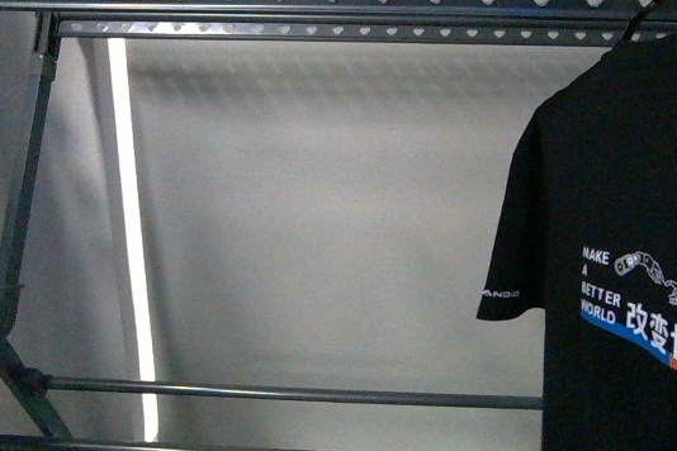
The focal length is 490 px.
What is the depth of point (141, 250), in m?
1.444
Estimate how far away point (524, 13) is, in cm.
48.2
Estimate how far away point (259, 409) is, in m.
0.957
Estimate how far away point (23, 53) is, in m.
1.039
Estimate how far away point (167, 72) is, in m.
1.299
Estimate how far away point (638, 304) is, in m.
0.488
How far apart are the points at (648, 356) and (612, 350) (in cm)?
5.6
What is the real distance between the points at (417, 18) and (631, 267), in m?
0.335
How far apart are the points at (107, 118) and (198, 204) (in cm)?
31.8
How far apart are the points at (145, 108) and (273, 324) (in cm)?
63.7
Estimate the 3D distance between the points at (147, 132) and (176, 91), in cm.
12.7
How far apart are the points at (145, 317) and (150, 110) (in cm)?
66.2
